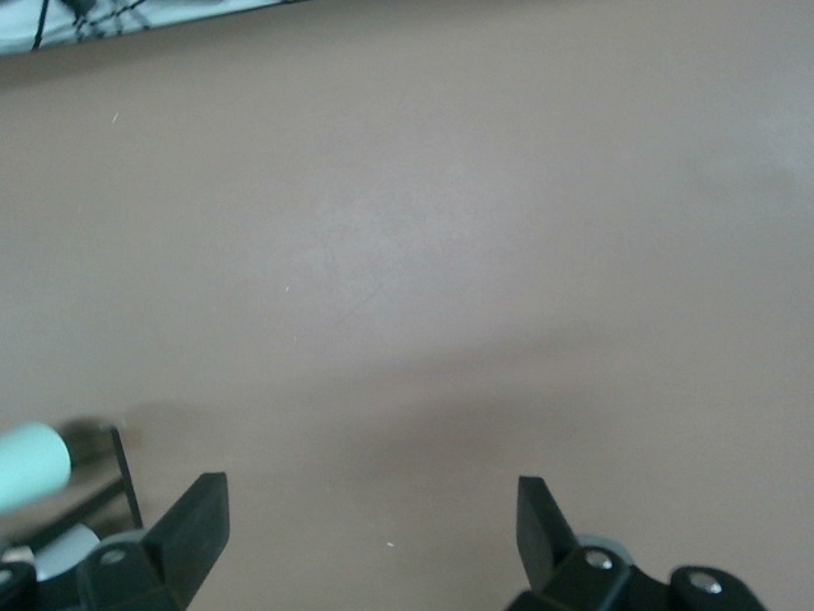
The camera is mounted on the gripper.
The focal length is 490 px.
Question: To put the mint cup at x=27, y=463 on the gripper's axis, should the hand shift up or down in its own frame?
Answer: down

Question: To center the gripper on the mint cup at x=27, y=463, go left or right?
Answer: left

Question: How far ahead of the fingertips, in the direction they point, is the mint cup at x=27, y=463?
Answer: about 0.273m

